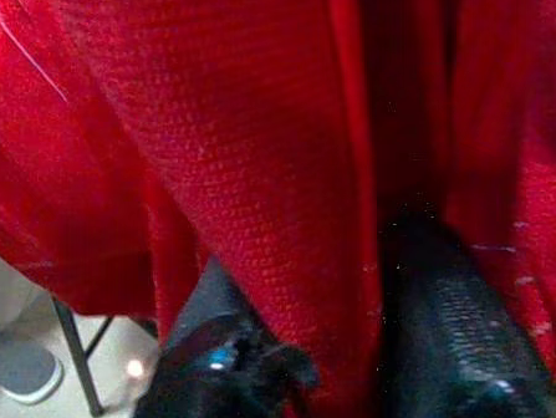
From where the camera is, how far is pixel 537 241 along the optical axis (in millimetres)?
78

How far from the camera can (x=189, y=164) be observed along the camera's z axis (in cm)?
5.6

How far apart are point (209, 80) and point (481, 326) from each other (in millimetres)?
41

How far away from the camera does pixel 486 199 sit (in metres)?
0.08

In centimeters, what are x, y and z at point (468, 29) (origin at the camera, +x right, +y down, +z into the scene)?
(2.9, -2.7, 7.3)

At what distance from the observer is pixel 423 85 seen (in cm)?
8.0

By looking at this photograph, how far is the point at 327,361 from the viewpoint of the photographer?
0.06 metres

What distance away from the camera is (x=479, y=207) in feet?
0.27

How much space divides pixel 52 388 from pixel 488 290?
3.524ft

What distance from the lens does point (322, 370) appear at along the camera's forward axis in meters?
0.06

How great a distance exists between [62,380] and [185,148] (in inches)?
42.33

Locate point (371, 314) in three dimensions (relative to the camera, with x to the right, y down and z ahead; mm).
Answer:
(12, 13, 63)

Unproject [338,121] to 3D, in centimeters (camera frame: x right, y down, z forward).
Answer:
(0.7, -1.0, 5.7)

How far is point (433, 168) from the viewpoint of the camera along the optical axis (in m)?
0.08

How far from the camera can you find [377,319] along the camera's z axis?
64 millimetres

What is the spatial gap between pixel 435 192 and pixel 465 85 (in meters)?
0.02

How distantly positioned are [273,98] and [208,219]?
0.62 inches
